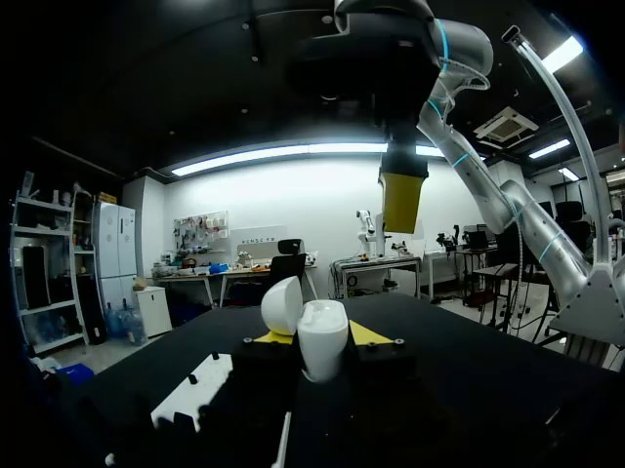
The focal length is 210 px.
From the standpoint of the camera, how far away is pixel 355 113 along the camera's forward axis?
2762 mm

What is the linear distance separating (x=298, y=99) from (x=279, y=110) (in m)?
0.380

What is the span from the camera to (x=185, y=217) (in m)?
3.069

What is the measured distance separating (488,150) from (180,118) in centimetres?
583.3

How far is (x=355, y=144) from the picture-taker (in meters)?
2.817

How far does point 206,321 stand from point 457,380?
60.2cm

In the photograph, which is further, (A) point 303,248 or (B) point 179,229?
(B) point 179,229

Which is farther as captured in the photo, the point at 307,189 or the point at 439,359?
the point at 307,189

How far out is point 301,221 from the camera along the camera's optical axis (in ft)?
10.266

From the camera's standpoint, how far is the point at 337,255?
308.6 centimetres

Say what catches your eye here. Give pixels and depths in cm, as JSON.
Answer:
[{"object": "white earbud case", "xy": [320, 339], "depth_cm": 7.7}]

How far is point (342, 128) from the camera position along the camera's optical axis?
2852 millimetres

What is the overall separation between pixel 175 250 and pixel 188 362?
3.719 meters

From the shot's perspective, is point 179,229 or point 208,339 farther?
point 179,229

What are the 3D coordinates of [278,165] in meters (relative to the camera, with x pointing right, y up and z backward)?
(-0.810, 1.353, -3.219)

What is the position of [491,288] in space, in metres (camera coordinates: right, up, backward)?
(2.361, -0.612, -2.210)

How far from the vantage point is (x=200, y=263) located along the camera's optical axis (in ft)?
9.781

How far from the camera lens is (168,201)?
10.171 feet
